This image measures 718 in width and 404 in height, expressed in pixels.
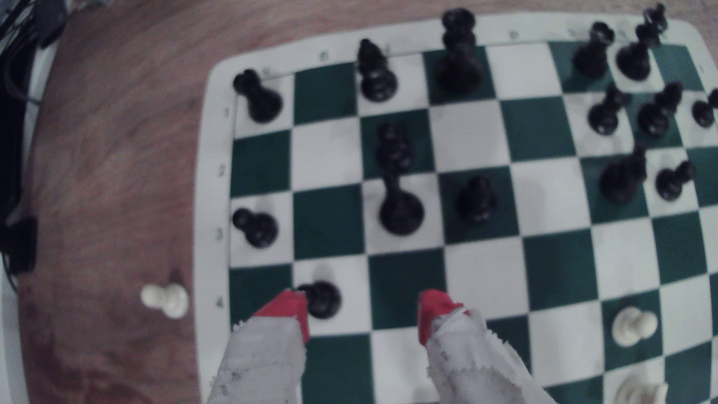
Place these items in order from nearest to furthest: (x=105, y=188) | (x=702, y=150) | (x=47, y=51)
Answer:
(x=702, y=150) → (x=105, y=188) → (x=47, y=51)

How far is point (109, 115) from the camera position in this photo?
28.4 cm

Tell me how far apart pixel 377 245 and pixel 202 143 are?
0.409ft

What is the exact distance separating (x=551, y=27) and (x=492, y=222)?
0.129 metres

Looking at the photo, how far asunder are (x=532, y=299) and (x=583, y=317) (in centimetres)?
2.8

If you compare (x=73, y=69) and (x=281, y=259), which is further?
(x=73, y=69)

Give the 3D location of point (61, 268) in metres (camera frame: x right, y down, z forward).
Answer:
(-0.232, 0.042, 0.257)

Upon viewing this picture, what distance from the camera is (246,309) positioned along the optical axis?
0.740ft

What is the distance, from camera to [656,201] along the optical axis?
203 millimetres

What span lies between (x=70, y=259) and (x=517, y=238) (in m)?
0.291

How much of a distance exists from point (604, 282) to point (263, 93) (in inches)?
7.98

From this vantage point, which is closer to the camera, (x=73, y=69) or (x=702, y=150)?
(x=702, y=150)

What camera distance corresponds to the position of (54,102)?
309mm

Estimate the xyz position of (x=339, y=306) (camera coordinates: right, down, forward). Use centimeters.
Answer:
(-1.8, 4.5, 21.3)

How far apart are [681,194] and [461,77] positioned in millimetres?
140

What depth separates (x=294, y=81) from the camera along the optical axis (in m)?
0.258

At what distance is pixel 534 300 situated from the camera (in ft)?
0.666

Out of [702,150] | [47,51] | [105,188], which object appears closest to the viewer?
[702,150]

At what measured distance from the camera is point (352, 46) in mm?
257

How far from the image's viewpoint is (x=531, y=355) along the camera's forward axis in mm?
196

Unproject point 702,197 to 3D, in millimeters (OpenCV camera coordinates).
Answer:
(185, -8, 198)

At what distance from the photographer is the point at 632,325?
6.89 inches

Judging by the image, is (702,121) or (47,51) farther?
(47,51)
